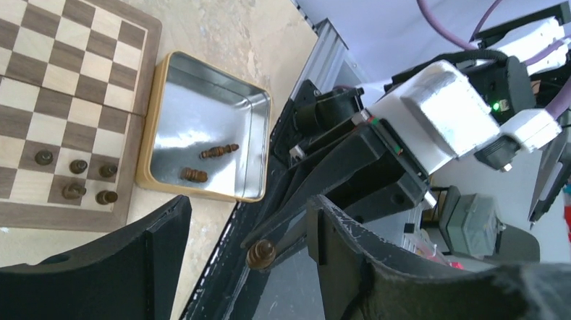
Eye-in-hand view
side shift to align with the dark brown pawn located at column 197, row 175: 9.4 centimeters left
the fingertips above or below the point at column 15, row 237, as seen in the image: above
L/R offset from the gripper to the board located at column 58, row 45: 22.6 centimeters left
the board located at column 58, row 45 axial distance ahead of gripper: 23.6 centimeters
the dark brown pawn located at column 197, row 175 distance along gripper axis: 18.9 centimeters
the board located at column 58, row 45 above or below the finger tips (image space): above
